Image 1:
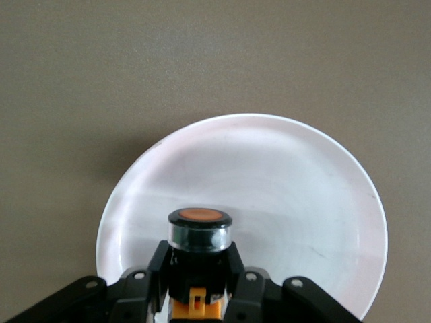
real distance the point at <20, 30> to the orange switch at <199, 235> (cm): 16
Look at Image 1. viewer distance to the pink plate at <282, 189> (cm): 17
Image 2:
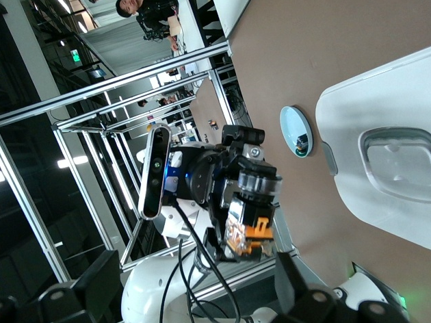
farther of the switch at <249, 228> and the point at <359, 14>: point at <359, 14>
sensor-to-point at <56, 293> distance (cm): 11
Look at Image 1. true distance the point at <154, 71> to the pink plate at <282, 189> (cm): 11
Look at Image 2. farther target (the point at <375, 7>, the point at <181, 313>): point at <181, 313>
